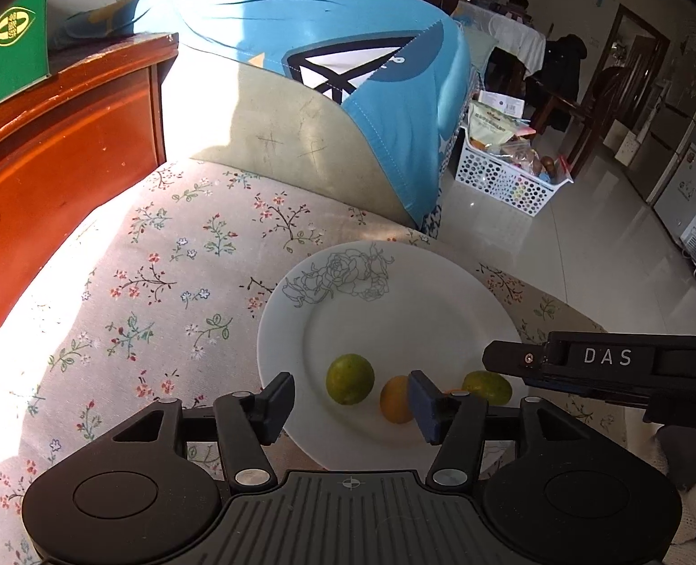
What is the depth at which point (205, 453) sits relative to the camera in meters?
0.174

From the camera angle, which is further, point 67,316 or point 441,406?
point 67,316

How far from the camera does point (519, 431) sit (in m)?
0.082

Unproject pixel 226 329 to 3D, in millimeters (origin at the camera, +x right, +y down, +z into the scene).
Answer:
(-89, 34, 232)

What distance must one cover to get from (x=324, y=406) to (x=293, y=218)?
0.182 m

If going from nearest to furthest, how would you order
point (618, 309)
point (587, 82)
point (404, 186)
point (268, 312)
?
point (268, 312) → point (404, 186) → point (618, 309) → point (587, 82)

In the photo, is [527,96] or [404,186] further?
[527,96]

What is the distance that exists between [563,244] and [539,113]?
97.8 cm

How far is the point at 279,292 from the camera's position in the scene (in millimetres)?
242

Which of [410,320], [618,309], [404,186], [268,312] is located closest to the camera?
[268,312]

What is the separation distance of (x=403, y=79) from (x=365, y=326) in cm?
20.3

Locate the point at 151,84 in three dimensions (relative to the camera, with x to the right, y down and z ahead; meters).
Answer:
(-0.219, -0.224, 0.282)

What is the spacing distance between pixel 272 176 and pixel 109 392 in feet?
0.875

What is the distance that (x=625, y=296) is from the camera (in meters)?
0.977

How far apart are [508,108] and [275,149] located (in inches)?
48.34

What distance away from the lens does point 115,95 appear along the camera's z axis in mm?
237

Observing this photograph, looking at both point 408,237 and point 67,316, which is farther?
point 408,237

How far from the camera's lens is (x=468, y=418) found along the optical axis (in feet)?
0.274

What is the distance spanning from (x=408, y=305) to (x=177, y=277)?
0.192 m

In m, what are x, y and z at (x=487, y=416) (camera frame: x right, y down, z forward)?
(0.041, 0.039, 0.087)

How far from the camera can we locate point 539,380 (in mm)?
147

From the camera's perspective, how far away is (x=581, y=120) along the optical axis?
146.6 cm

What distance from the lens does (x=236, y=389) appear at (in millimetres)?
206
